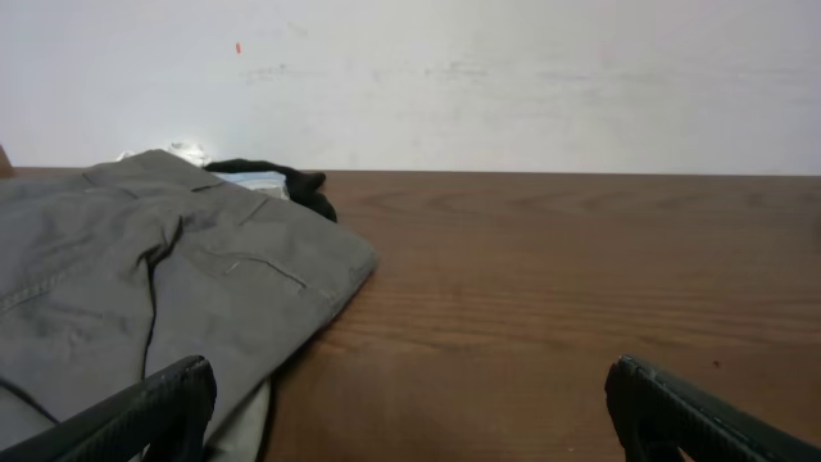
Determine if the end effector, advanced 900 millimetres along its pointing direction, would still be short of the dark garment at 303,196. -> no
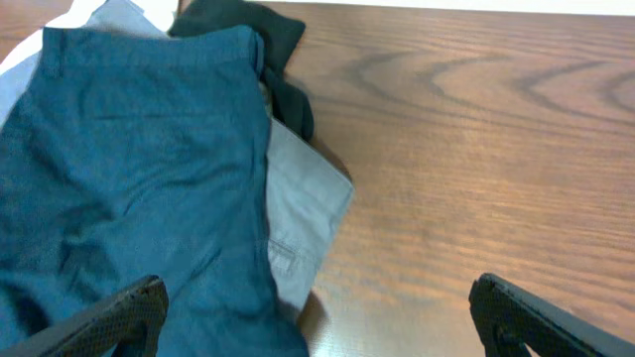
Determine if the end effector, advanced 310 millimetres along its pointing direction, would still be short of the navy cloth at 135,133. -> no
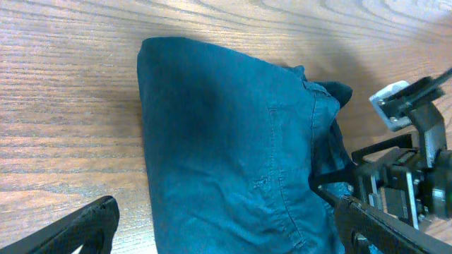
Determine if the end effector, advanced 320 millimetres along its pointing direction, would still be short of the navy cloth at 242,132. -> no
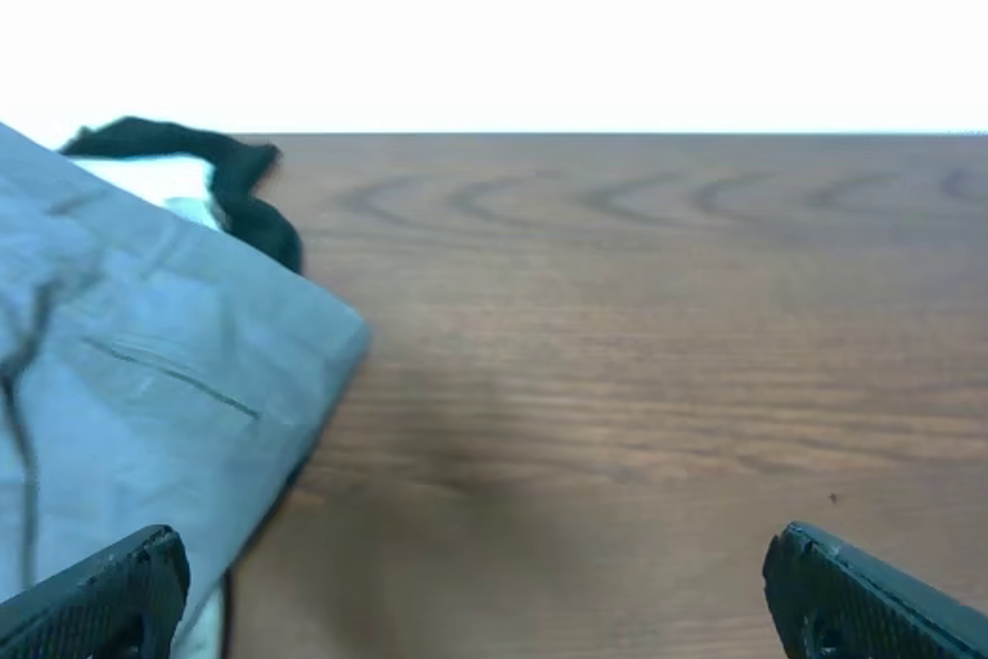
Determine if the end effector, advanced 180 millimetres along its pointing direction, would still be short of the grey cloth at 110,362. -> yes
